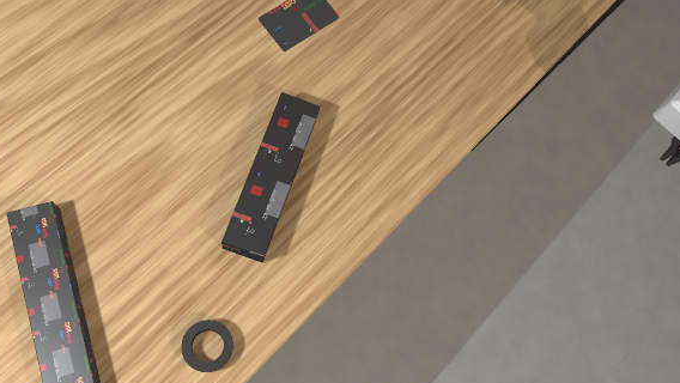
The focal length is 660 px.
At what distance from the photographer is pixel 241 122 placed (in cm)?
75.7

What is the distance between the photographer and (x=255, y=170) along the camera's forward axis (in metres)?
0.704

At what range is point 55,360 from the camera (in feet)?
2.062

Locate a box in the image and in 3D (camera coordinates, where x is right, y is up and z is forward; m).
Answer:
[271, 178], at (-0.073, 0.014, 0.704)

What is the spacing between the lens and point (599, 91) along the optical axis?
1804mm

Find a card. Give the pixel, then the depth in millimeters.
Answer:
(298, 18), 805 millimeters

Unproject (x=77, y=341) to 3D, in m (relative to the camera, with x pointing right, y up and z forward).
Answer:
(-0.250, -0.143, 0.636)

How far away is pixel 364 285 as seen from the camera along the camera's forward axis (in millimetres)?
1556

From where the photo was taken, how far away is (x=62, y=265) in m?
0.653

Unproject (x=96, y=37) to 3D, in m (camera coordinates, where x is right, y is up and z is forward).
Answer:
(-0.278, 0.176, 0.759)

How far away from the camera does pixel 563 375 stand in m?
1.568

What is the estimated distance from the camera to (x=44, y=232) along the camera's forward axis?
65.9 centimetres
